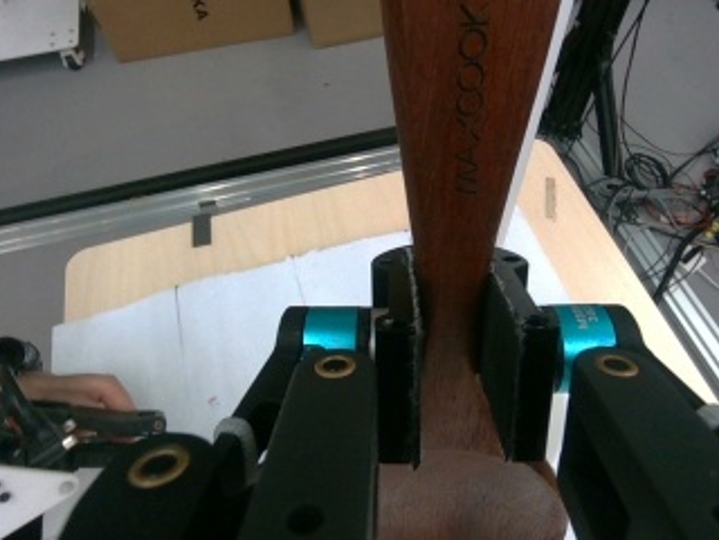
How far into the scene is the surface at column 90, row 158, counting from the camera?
about 150 cm
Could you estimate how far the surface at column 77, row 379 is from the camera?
about 31 cm
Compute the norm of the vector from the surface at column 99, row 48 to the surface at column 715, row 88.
about 209 cm
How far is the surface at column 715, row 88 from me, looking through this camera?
about 148 cm
